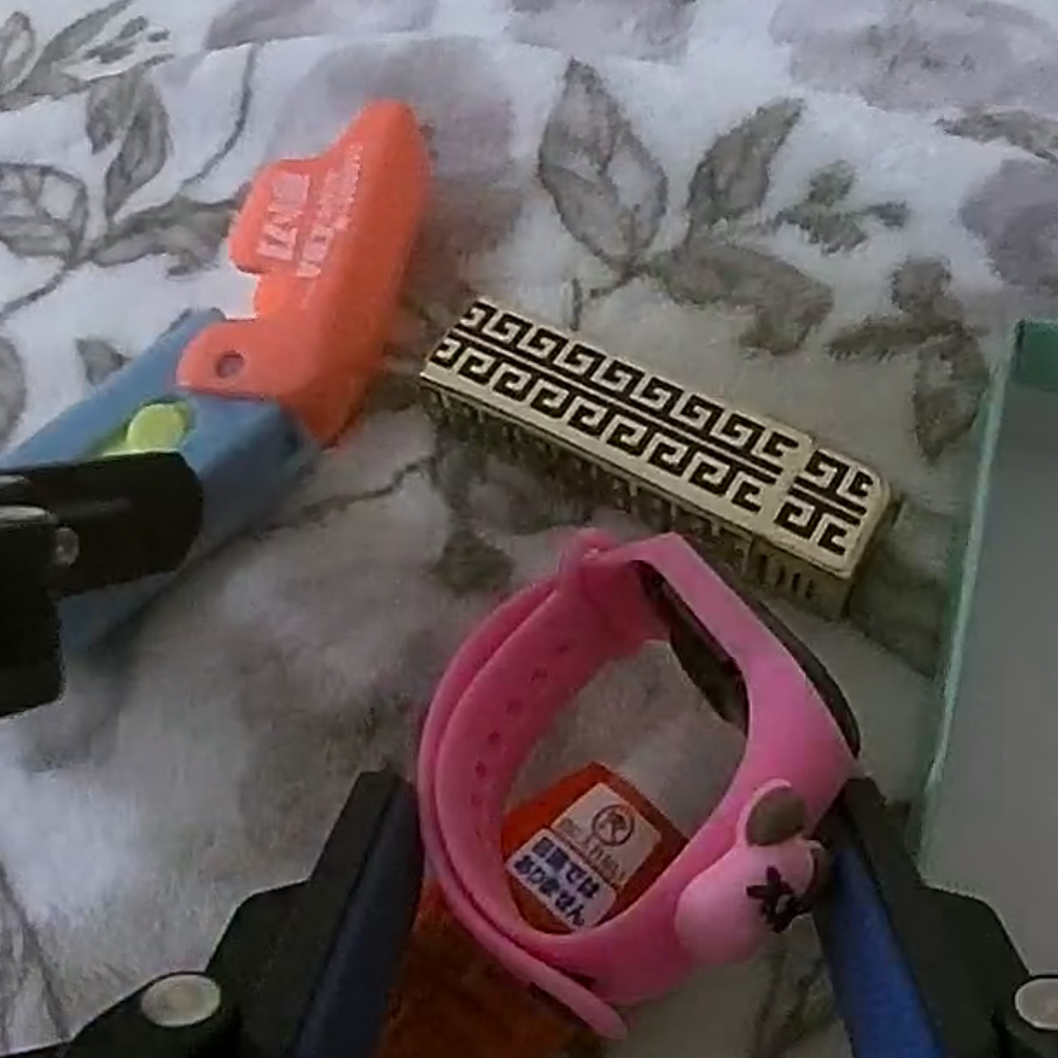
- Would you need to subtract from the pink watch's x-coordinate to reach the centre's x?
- Yes.
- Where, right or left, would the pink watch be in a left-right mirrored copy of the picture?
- Left.
